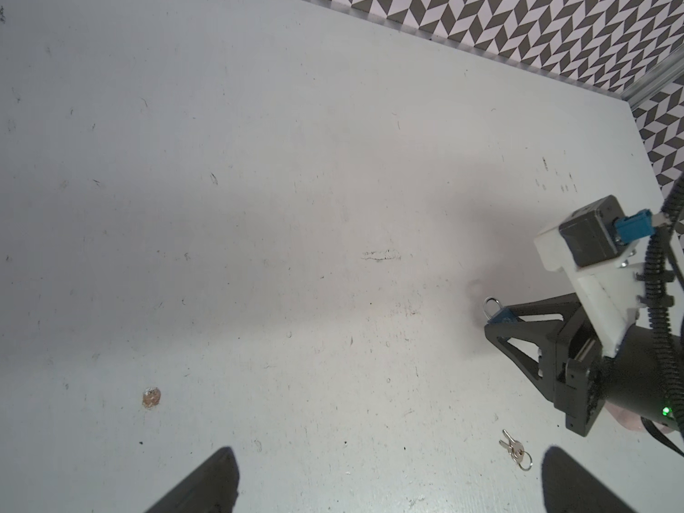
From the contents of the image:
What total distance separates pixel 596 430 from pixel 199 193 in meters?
0.470

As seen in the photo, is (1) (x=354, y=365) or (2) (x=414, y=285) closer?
(1) (x=354, y=365)

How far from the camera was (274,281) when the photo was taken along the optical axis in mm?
265

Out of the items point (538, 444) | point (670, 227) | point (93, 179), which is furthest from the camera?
point (538, 444)

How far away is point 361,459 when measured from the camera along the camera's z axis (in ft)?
0.766

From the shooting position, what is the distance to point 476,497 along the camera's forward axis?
24.4 centimetres

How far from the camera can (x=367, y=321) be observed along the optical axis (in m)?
0.274

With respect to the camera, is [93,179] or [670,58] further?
[670,58]

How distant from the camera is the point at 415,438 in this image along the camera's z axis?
0.817ft

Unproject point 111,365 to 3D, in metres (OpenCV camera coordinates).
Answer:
(-0.149, 0.069, 0.218)

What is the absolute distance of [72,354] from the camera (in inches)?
8.51

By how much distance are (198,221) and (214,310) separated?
0.069 metres

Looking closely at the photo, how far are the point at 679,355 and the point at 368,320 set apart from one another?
21.5cm

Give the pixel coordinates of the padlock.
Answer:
[501, 315]

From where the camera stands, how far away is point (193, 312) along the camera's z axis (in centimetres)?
24.2

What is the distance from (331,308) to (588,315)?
203mm

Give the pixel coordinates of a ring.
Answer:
(513, 451)

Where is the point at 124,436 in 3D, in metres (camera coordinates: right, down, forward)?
(-0.137, 0.109, 0.206)

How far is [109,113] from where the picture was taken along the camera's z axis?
0.277 metres
